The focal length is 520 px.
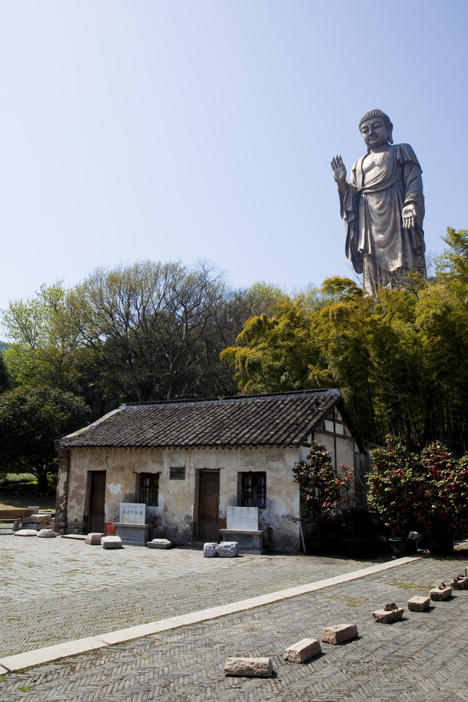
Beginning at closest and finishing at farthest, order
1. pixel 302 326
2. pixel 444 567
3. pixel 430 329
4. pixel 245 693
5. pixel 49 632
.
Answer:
pixel 245 693 → pixel 49 632 → pixel 444 567 → pixel 430 329 → pixel 302 326

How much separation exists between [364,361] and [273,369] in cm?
437

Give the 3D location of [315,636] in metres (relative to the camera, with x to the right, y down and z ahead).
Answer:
(0.90, 3.14, 5.73)

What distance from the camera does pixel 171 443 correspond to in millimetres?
15702

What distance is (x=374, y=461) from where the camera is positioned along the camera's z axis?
44.0 feet

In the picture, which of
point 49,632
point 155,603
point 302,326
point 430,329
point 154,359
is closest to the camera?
point 49,632

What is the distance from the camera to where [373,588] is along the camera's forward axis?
8588 millimetres

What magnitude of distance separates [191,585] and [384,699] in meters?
5.46

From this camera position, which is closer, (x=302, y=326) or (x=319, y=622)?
(x=319, y=622)

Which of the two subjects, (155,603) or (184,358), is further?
(184,358)

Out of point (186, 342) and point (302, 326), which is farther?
point (186, 342)

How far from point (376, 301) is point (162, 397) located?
14649 mm

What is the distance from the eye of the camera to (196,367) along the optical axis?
104 ft

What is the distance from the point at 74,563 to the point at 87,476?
6.74 metres

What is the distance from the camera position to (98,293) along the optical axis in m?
30.5

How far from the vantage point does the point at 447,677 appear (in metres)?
4.51

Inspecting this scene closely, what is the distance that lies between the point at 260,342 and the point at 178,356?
9.03 m

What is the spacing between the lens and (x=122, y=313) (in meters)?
30.4

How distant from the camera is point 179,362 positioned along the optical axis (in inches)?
1218

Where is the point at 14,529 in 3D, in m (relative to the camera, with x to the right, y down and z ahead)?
(-7.49, 6.11, 17.78)

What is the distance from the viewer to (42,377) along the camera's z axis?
31.9 m

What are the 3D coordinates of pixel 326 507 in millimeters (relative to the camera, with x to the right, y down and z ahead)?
(2294, 3875, 12870)

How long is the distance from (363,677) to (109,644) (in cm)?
259
